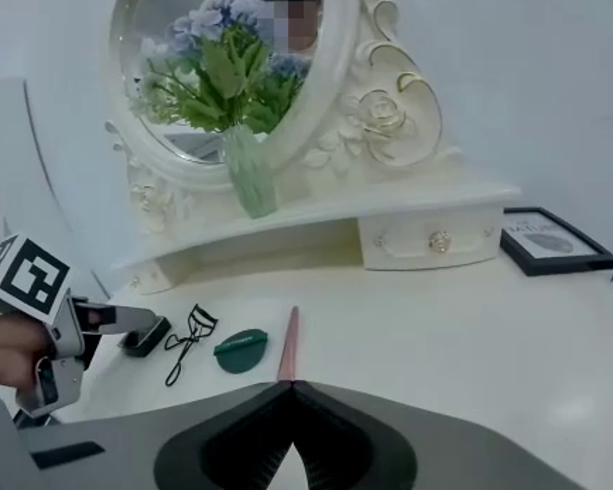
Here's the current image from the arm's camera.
### Tell me the distance from the viewpoint to pixel [417, 341]. Measure in meters. Tell me briefly.
Maybe 0.153 m.

### distance camera pixel [308, 156]
Measure in meters. Tell me briefly.
Roughly 0.336 m.

### nearer the camera? pixel [317, 174] or pixel [252, 379]
Answer in a sentence.
Pixel [252, 379] is closer.

